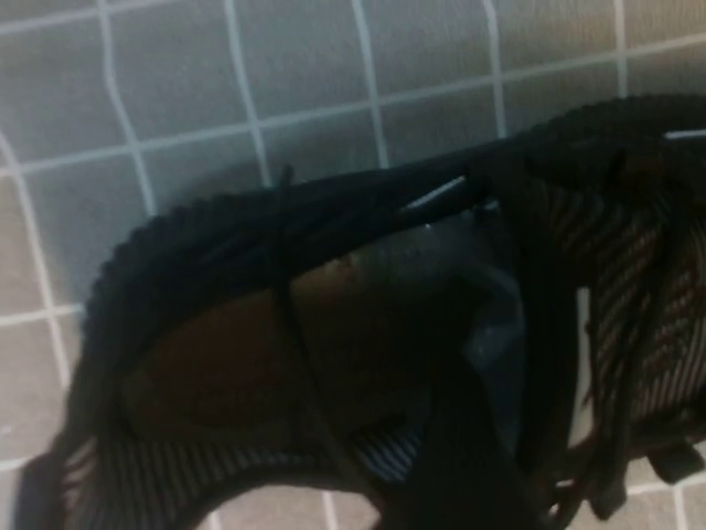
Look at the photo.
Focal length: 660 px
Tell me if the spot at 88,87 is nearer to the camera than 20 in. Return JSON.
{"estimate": true}
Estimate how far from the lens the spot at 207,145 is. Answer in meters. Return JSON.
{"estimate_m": 0.217}
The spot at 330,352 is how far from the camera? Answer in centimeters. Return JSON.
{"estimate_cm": 20.8}
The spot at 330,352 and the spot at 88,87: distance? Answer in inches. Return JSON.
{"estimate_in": 4.5}
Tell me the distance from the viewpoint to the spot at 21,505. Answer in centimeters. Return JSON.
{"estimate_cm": 21.6}
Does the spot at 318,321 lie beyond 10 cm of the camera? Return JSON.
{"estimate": true}
